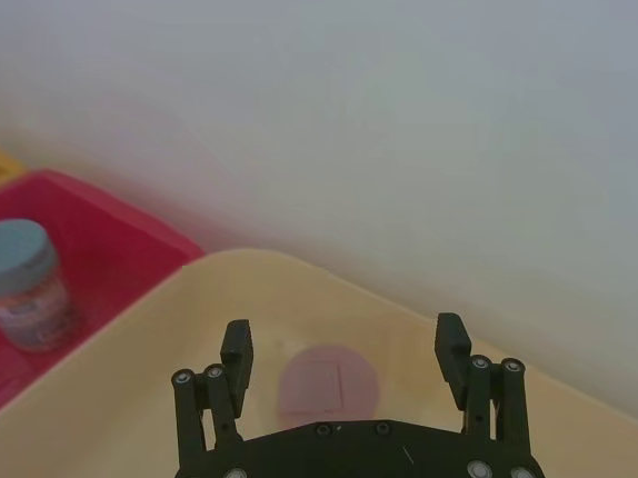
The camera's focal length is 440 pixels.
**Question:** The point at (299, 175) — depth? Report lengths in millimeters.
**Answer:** 257

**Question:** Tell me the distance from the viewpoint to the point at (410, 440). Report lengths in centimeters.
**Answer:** 10.7

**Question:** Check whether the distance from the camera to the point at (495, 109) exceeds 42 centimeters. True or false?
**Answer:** false

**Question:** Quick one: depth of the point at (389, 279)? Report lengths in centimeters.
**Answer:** 26.0

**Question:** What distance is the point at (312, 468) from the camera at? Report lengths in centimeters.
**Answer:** 10.2

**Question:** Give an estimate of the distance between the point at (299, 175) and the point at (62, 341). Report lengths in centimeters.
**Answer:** 20.0

